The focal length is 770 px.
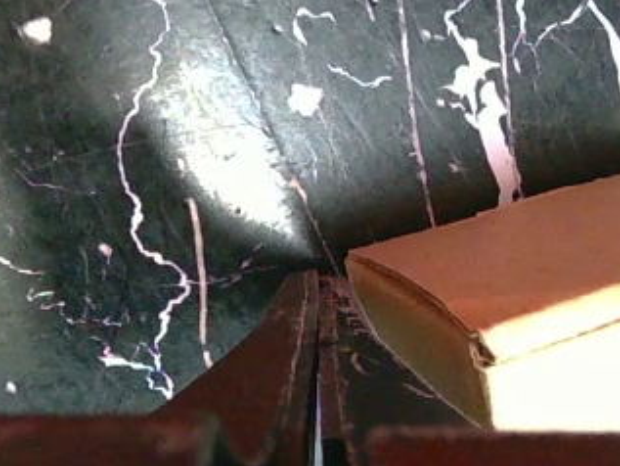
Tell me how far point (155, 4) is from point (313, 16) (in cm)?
2.9

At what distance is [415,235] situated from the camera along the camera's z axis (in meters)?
0.155

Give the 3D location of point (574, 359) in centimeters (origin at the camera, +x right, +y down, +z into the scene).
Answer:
(3.9, 1.9, 11.3)

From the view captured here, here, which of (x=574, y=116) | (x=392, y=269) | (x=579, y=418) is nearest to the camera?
(x=579, y=418)

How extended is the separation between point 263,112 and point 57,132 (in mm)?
37

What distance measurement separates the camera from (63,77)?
130 millimetres

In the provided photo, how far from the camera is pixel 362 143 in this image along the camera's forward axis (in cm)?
15.1

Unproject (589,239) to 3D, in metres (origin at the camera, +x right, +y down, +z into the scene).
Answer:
(0.049, 0.001, 0.133)

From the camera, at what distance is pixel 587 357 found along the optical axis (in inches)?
4.46

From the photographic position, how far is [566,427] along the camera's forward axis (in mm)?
116

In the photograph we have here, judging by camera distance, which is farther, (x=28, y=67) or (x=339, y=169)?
(x=339, y=169)

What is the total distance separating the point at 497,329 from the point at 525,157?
66mm

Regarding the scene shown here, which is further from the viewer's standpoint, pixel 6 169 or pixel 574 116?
pixel 574 116

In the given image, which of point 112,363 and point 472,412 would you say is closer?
point 472,412

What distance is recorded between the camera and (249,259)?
149 millimetres

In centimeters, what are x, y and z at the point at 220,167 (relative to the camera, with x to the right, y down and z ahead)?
(-1.7, -1.2, 14.3)

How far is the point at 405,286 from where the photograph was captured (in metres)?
0.131

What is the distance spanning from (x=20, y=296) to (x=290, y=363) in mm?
62

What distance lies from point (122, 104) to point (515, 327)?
0.251 feet

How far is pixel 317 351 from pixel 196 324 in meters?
0.049

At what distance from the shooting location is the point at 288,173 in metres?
0.147

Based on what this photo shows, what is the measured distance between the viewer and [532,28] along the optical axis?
157 mm

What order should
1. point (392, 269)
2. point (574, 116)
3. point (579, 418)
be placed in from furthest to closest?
point (574, 116) > point (392, 269) > point (579, 418)
